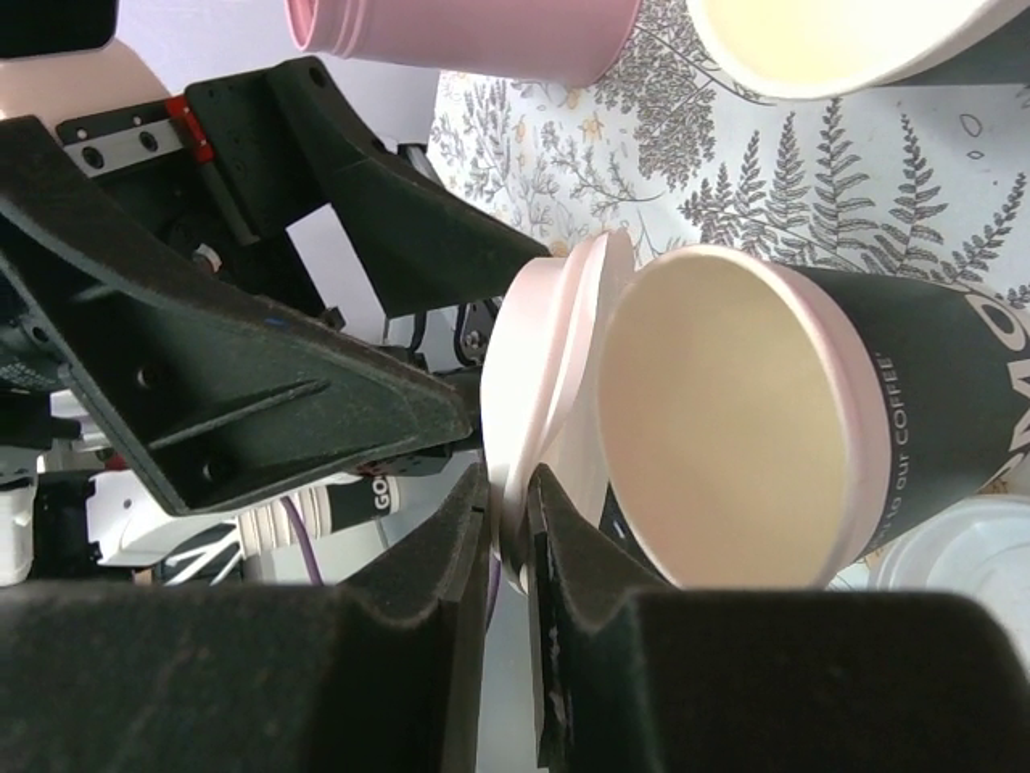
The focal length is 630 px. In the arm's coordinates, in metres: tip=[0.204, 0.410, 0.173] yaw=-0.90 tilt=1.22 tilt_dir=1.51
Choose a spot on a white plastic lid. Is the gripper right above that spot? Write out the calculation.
White plastic lid: at (971, 551)
Spot straight below the gripper: (724, 441)
Error right in the picture ≈ 0.025 m
Error up in the picture ≈ -0.041 m
Picture right, in the arm's axes = (cos(yaw), sin(yaw)) = (cos(-0.90), sin(-0.90)) = (0.622, -0.783)
Picture up, in the arm's axes = (-sin(yaw), cos(yaw)) = (0.783, 0.622)
Move = error right × picture right + error up × picture up = 0.025 × (0.622, -0.783) + (-0.041) × (0.783, 0.622) = (-0.017, -0.045) m
Goal = tip + move = (0.204, 0.410) + (-0.017, -0.045) = (0.187, 0.365) m
Distance to move = √((-0.017)² + (-0.045)²) = 0.048 m
Lined up (within 0.02 m)? 0.048 ≥ 0.02, so no
